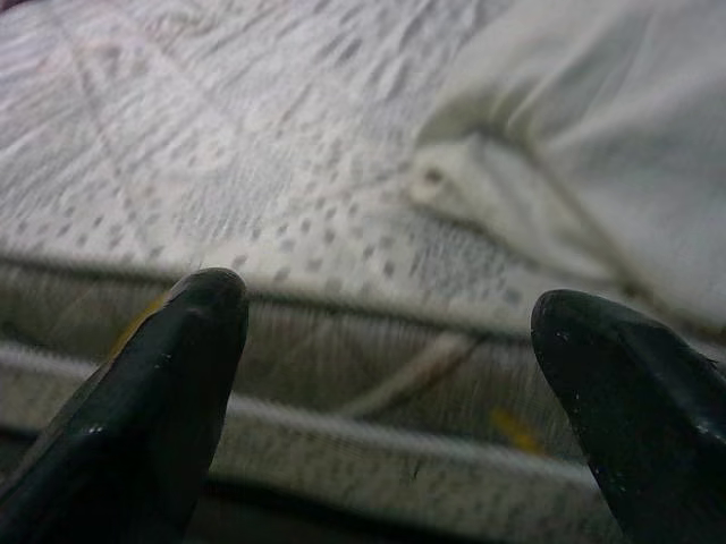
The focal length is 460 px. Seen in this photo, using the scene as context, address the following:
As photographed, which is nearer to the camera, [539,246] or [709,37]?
[709,37]

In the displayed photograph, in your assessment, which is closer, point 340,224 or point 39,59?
point 340,224

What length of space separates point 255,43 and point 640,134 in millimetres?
473

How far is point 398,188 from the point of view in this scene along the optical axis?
0.955 ft

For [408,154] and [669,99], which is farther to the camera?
[408,154]

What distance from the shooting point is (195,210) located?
292mm

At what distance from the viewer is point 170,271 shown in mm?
251

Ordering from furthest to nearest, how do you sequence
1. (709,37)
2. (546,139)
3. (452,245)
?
(452,245)
(546,139)
(709,37)

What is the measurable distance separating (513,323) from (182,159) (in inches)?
10.48

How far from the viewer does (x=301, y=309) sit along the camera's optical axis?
0.23m

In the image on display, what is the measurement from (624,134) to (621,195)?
25mm

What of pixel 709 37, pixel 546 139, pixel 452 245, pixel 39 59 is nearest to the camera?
pixel 709 37

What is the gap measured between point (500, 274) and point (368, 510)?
0.21 meters

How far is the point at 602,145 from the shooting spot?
0.630 feet

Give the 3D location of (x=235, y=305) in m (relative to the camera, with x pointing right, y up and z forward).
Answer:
(-0.026, -0.007, 0.094)

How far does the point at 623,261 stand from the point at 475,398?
9.0 centimetres

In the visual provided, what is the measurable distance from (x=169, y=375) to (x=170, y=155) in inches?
12.75

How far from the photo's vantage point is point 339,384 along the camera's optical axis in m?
0.23

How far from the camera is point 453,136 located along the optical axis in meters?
0.26

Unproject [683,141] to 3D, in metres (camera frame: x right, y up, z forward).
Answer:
(0.120, 0.049, 0.173)

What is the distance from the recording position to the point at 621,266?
204 mm

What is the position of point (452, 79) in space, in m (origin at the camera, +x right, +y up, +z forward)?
(0.048, 0.105, 0.252)

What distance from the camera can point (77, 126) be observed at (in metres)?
0.41
